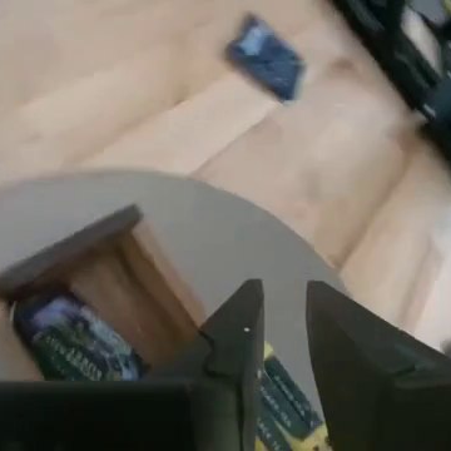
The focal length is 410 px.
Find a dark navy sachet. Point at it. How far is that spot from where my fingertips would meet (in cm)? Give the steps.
Where the fingertips would meet: at (290, 297), depth ≈ 10.9 cm
Dark navy sachet: at (261, 54), depth ≈ 36.4 cm
Forward = object depth - fingertip depth = 36.4 - 10.9 = 25.5 cm
Right of the fingertips ≈ -0.1 cm
Down from the fingertips ≈ -17.4 cm
Straight-line distance = sqrt(forward^2 + right^2 + down^2) = sqrt(25.5^2 + (-0.1)^2 + (-17.4)^2) = 30.9 cm
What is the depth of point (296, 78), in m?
0.383
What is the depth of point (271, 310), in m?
0.289
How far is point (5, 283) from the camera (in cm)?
15.1
